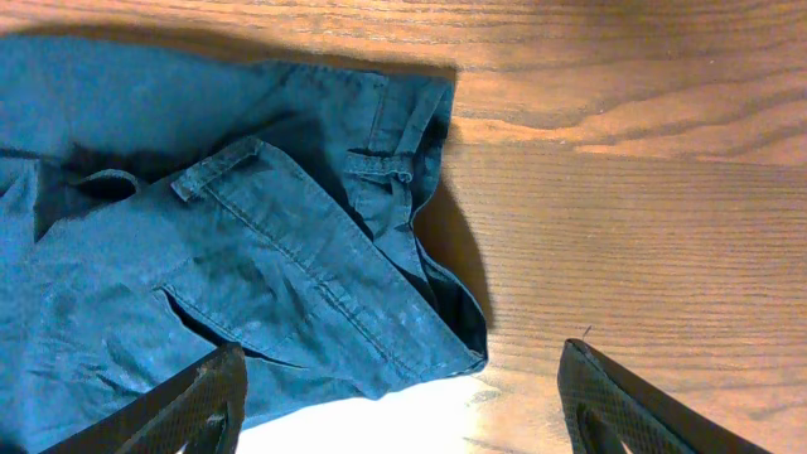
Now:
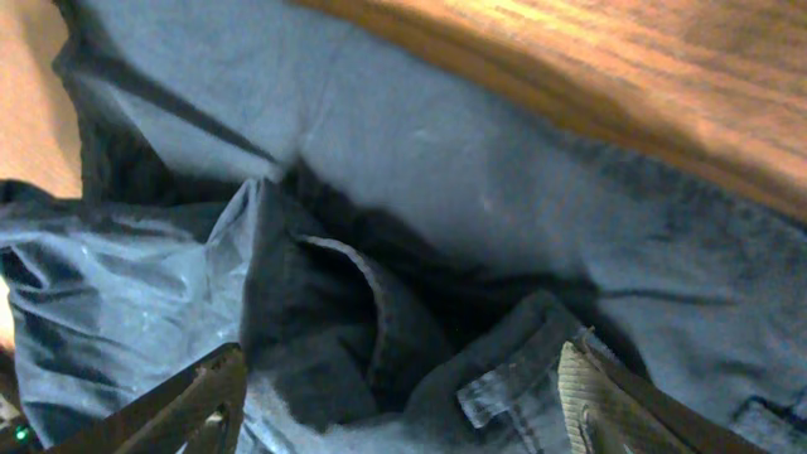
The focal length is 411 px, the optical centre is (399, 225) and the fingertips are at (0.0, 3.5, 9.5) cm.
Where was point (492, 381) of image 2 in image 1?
[190, 174]
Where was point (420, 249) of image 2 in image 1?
[171, 162]
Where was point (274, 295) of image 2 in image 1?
[56, 211]
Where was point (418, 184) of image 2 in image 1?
[151, 120]
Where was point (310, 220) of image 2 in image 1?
[89, 175]
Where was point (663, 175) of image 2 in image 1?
[275, 62]
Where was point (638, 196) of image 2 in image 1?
[260, 75]
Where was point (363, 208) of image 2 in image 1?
[127, 155]
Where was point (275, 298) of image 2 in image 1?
[57, 212]
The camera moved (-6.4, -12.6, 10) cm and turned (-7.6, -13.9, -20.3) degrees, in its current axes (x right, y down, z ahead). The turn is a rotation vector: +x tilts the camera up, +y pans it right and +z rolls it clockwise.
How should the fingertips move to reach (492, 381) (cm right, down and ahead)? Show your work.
In image 1: (190, 174)
Lens distortion: small
Without the rotation = (190, 174) rotated by (7.6, 13.9, 20.3) degrees = (335, 75)
Disparity in y = 75 - 381 = -306 px
Pixels from centre = 75 - 225 = -150 px
Depth = (focal length * move down - pixels from centre * move ahead) / disparity = (411 * (-12.6) - (-150) * 10) / (-306) = (-5178.6 - (-1500)) / (-306) = -3678.6 / (-306) = 12.0 cm
Right of the camera = (x - centre x) * depth / focal length = (492 - 399) * 12.0 / 411 = 2.7 cm
Down from the camera = (y - centre y) * depth / focal length = (381 - 225) * 12.0 / 411 = 4.6 cm
From the fingertips = (right, down, depth) - fingertips = (2.7, 4.6, 12.0) - (0.0, 3.5, 9.5) = (2.7, 1.1, 2.5) cm
Between the fingers? no
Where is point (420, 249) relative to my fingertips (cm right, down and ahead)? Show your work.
In image 1: (171, 162)
Lens distortion: small
Without the rotation = (171, 162) rotated by (7.6, 13.9, 20.3) degrees = (322, 58)
Disparity in y = 58 - 249 = -191 px
Pixels from centre = 58 - 225 = -167 px
Depth = (focal length * move down - pixels from centre * move ahead) / disparity = (411 * (-12.6) - (-167) * 10) / (-191) = (-5178.6 - (-1670)) / (-191) = -3508.6 / (-191) = 18.4 cm
Right of the camera = (x - centre x) * depth / focal length = (420 - 399) * 18.4 / 411 = 0.9 cm
Down from the camera = (y - centre y) * depth / focal length = (249 - 225) * 18.4 / 411 = 1.1 cm
From the fingertips = (right, down, depth) - fingertips = (0.9, 1.1, 18.4) - (0.0, 3.5, 9.5) = (0.9, -2.4, 8.9) cm
Between the fingers? no
